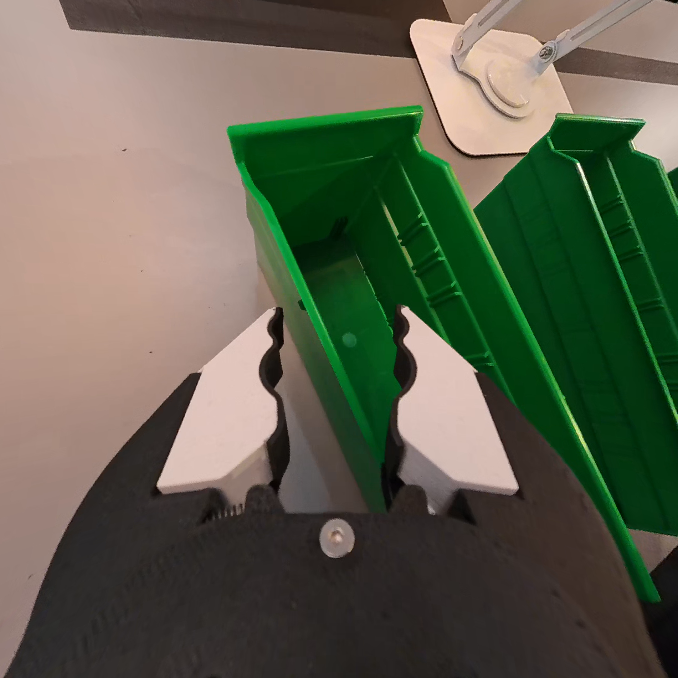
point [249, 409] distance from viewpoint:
0.078 metres
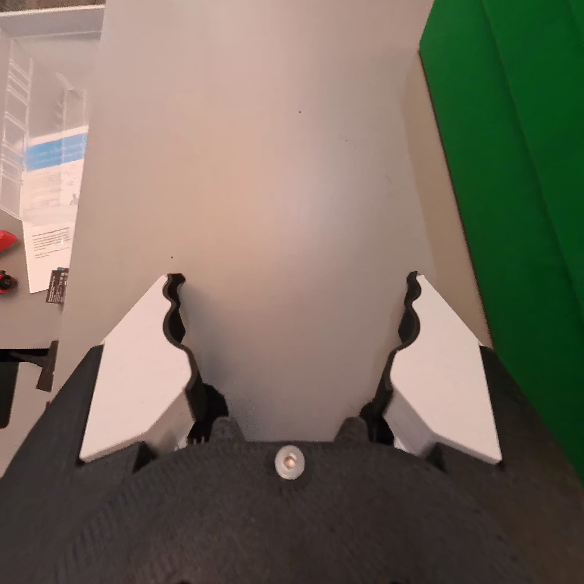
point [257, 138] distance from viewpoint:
0.160 metres
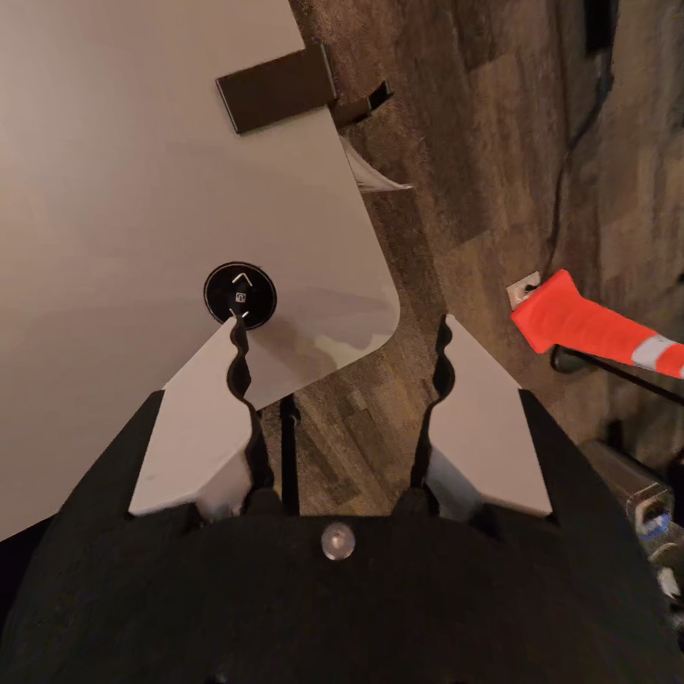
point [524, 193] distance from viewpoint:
1.128 metres
